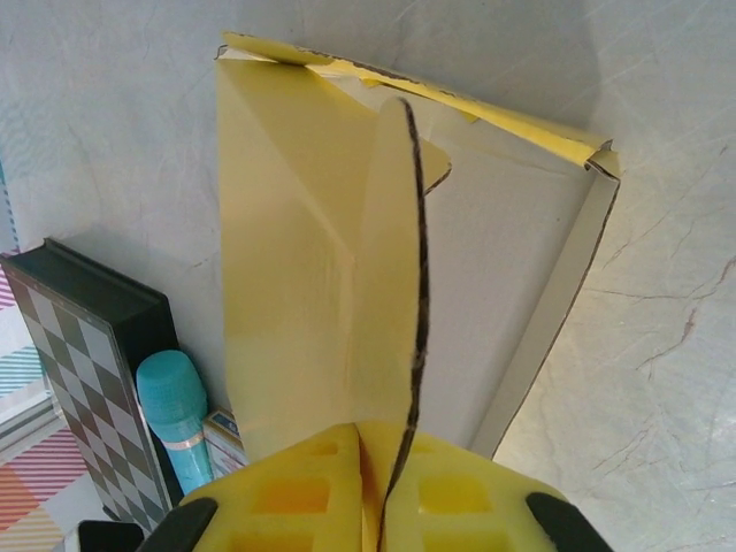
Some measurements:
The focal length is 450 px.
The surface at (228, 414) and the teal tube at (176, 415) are 3.8 cm apart.
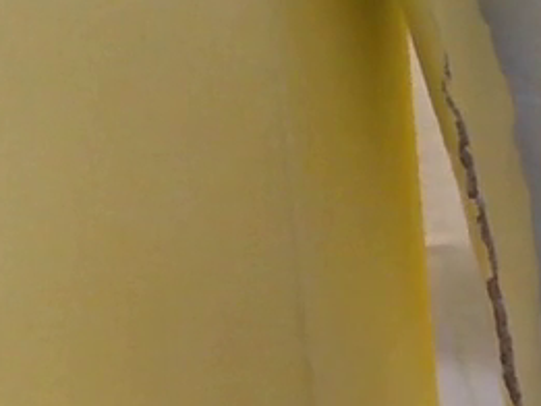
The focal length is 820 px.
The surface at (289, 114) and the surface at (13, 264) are 4.5 cm apart.
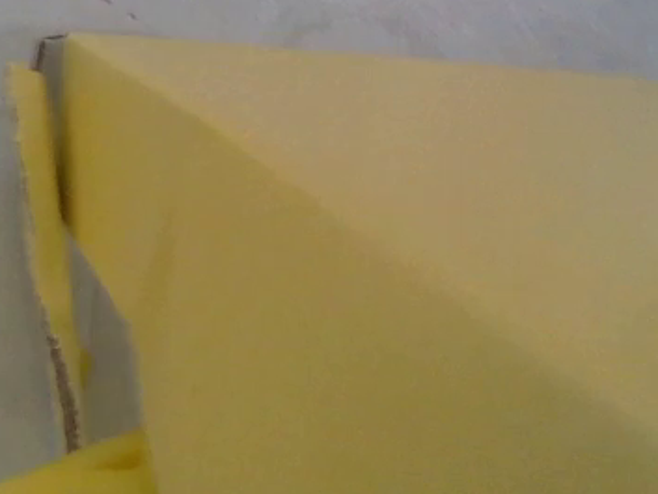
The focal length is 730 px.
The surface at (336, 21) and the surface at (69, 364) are 12.9 cm apart.
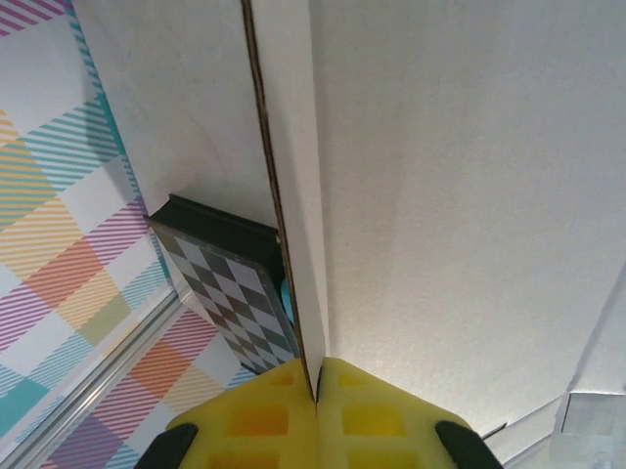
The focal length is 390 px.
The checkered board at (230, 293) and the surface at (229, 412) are 38.9 cm apart.
